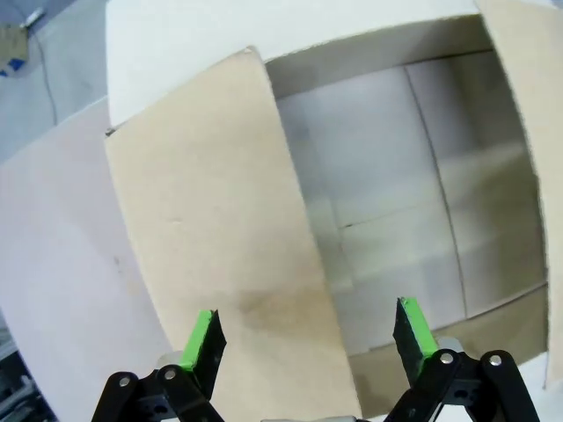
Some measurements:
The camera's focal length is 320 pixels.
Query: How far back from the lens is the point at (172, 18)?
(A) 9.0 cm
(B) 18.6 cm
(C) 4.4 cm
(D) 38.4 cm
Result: B
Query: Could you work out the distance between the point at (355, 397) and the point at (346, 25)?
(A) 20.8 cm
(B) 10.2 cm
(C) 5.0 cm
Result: A
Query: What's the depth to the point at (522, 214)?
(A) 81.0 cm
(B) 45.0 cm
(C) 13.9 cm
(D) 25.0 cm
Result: D
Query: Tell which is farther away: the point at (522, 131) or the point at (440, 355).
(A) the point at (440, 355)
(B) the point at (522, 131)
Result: B
